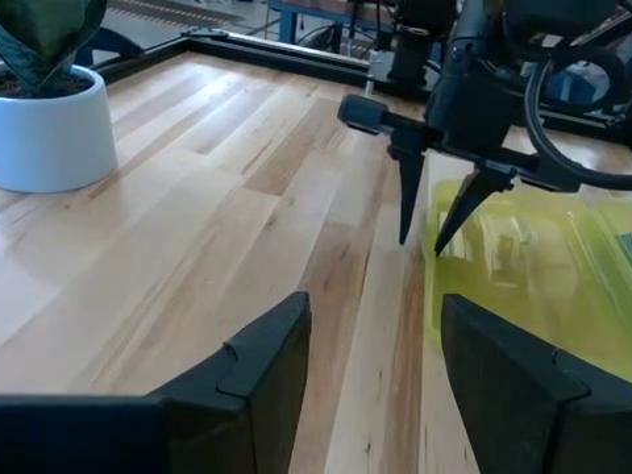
Q: image from the wrist: is it up or down to get on the white pot at <41, 138>
A: Up, in its own frame.
Q: Tell me whether the white pot at <41, 138> is left or right of the end effector.
A: Should be left.
Q: What's the straight-line gap from fingertip to the small potted spiky plant at <29, 98>?
A: 33.1 cm, roughly.
Q: How far in the gripper's pointing direction does the white pot at <41, 138> lie beyond the fingertips?
A: About 21.5 cm, forward only.
